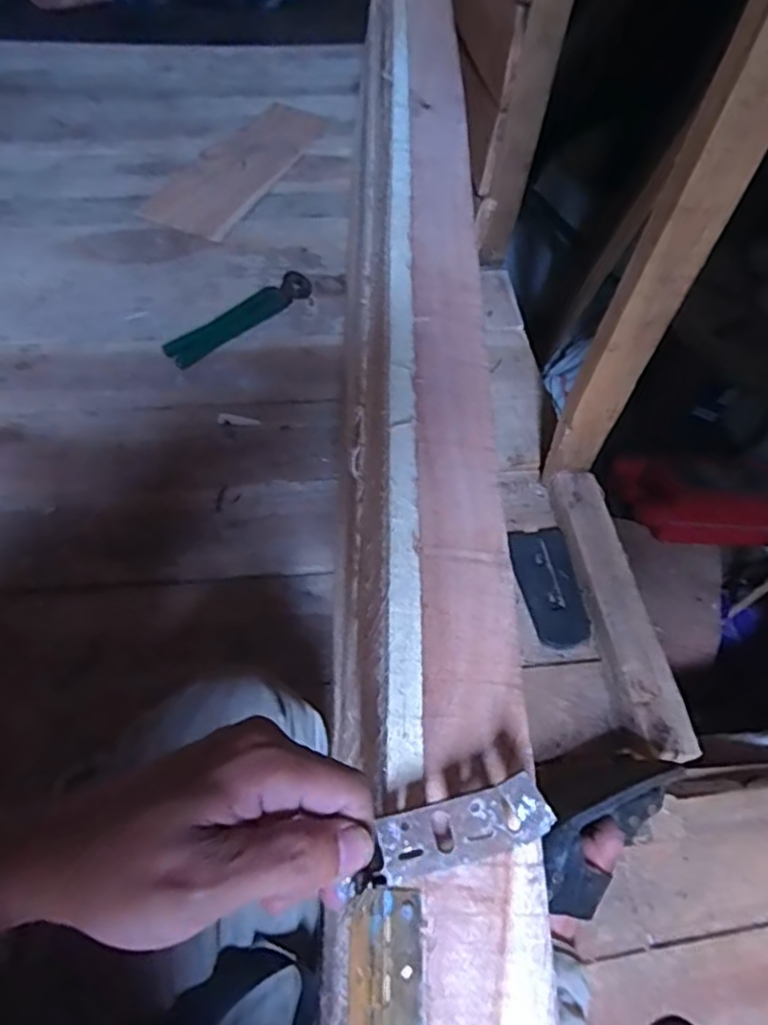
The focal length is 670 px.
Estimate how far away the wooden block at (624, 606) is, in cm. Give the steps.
Opposite edges: (565, 472), (671, 760)
True size ≈ 35.0 cm
Size in pixels = √((671 - 565)² + (760 - 472)²) = 307 px
Distance from the camera = focal length · true size / size in pixels = 670 · 35.0 / 307 = 76.4 cm
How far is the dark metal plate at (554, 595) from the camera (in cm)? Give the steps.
Opposite edges: (530, 532), (566, 650)
True size ≈ 14.3 cm
Size in pixels = √((566 - 530)² + (650 - 532)²) = 123 px
Distance from the camera = focal length · true size / size in pixels = 670 · 14.3 / 123 = 77.9 cm
